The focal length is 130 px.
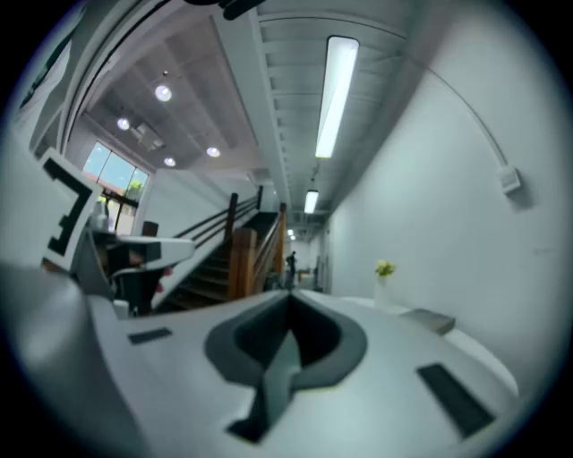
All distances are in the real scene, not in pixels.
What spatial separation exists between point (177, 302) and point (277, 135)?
257.3 cm

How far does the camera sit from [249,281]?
100.7cm

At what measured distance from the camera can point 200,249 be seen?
237.2 cm

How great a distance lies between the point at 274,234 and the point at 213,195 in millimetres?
1902

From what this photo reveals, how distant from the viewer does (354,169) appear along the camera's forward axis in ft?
6.415

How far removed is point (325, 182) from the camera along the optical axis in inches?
108.61

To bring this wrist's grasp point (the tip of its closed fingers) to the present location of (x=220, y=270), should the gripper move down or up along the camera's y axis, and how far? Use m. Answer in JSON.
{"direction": "down", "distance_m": 0.768}

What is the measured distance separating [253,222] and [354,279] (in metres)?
3.856

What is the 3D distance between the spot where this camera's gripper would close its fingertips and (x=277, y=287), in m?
2.605

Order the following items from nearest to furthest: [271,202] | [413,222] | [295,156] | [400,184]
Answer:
[413,222] → [400,184] → [295,156] → [271,202]

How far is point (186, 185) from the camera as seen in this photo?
213.1cm

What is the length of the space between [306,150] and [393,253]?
70.28 inches

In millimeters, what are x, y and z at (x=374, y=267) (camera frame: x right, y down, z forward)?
(904, 460, 1267)

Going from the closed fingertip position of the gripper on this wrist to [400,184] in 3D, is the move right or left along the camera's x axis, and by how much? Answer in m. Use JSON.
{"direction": "right", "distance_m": 0.910}

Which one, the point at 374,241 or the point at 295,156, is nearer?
the point at 374,241

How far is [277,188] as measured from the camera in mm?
2741

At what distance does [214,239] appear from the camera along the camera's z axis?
9.301 ft

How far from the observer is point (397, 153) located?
35.23 inches

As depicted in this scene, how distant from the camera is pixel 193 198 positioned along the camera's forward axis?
2.300 metres

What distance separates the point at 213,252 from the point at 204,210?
938mm

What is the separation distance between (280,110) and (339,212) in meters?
2.302

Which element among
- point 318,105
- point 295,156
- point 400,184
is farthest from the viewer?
point 295,156

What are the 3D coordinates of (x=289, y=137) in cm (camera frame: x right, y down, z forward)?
(-1.0, -121.3, 165.7)

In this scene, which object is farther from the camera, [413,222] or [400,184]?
[400,184]

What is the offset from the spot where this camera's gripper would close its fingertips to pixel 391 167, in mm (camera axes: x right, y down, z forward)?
(932, -579, 893)

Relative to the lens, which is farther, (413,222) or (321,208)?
(321,208)

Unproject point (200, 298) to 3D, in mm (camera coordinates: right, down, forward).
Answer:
(-1333, 1095, 1642)
